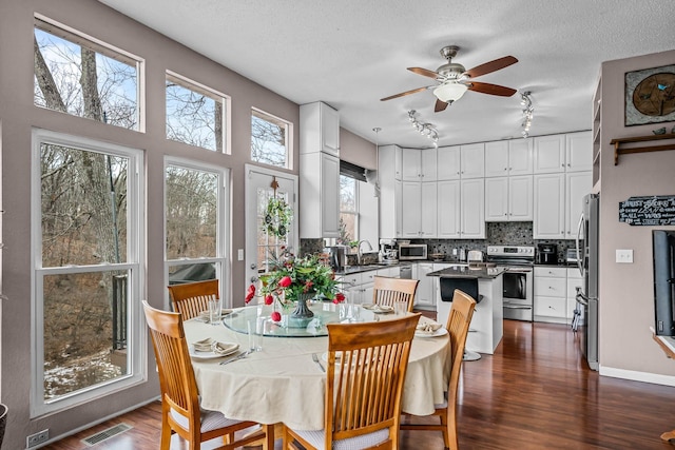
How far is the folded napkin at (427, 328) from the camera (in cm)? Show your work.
Endpoints: (417, 327), (441, 327)
Actual size ≈ 13.6 cm
Apparent size = 441 - 417 = 24 px
Focal length ≈ 400 px
Depth = focal length × actual size / apparent size = 400 × 13.6 / 24 = 226.7 cm
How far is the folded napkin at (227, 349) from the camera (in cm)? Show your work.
Endpoints: (212, 347), (238, 350)
Actual size ≈ 12.2 cm
Apparent size = √((238 - 212)² + (350 - 347)²) = 26 px
Depth = focal length × actual size / apparent size = 400 × 12.2 / 26 = 187.7 cm
